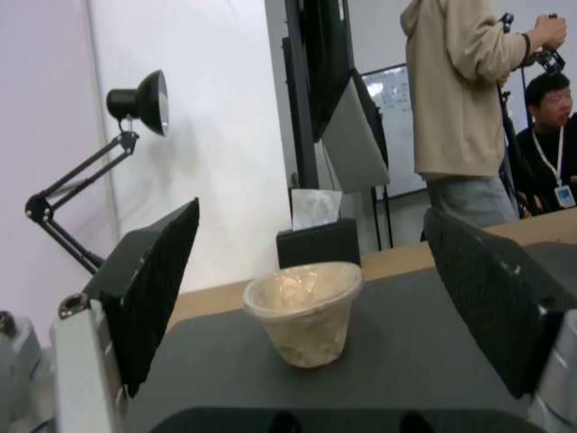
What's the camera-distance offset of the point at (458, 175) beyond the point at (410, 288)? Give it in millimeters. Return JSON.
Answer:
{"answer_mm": 713}
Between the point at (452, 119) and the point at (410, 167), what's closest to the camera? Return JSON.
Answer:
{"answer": "point at (452, 119)"}
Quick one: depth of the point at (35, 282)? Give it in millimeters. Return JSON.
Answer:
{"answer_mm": 865}
